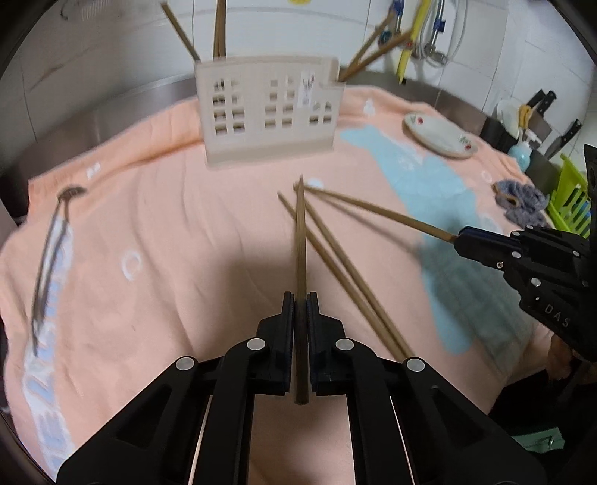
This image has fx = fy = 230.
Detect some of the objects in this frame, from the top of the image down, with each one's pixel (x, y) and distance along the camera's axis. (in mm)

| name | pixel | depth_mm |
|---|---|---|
| white plastic basket | [252, 108] | 234 |
| white floral plate | [440, 135] | 438 |

